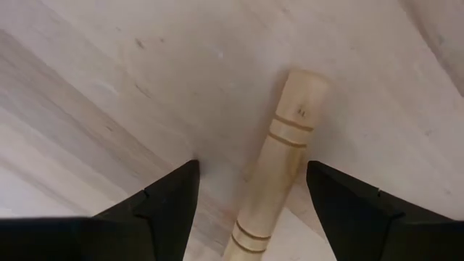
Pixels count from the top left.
How far is the handle from where the picture was taken?
a) 0.093 m
b) 0.162 m
c) 0.031 m
d) 0.054 m
Answer: a
For alignment with the handle, how much vertical motion in the tool frame does the gripper need?
Answer: up 0.012 m
If I wanted my jaws lined up with the handle, how far would I slide sideways?
Answer: right 0.008 m
